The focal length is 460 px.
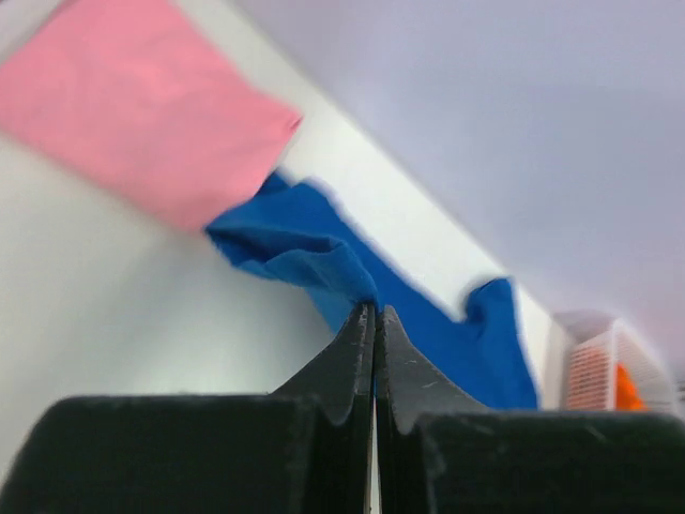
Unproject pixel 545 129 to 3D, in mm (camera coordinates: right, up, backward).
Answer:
(252, 158, -555)

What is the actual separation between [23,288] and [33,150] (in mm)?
122

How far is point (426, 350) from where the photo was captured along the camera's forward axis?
620 mm

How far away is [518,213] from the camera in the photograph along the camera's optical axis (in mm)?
680

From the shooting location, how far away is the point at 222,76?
0.518 m

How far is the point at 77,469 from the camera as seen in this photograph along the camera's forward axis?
0.032 m

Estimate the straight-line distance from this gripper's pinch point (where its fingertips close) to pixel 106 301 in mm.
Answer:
342

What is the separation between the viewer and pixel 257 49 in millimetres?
592

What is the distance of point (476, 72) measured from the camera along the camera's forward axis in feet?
1.752

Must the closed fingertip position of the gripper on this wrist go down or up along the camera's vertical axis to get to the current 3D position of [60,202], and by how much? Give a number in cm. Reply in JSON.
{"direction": "up", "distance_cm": 6.6}

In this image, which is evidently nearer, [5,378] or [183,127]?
[5,378]

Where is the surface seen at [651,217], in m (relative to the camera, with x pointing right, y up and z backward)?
(0.419, 0.053, -0.597)

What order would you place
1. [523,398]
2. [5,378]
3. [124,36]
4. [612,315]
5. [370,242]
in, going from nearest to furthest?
[5,378], [124,36], [370,242], [523,398], [612,315]

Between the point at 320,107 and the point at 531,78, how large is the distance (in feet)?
0.890

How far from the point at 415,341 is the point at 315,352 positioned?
0.157 meters

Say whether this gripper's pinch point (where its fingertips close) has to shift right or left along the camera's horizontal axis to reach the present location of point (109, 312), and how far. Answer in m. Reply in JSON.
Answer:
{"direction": "left", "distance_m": 0.211}

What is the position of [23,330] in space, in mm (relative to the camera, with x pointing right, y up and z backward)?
(-249, -57, -375)

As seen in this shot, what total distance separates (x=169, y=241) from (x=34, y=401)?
0.171 m

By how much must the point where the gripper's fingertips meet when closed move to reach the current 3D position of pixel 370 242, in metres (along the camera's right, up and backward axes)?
(0.029, 0.038, -0.466)

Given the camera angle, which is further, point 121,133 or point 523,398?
point 523,398

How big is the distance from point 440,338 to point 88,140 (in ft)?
1.559

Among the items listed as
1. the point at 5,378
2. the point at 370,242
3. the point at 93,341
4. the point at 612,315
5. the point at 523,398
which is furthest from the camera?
the point at 612,315

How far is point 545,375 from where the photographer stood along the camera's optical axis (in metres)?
0.779

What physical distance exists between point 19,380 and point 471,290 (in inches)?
22.54

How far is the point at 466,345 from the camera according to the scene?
66.6 cm

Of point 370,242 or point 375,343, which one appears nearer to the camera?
point 375,343

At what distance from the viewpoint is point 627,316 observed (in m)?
0.768
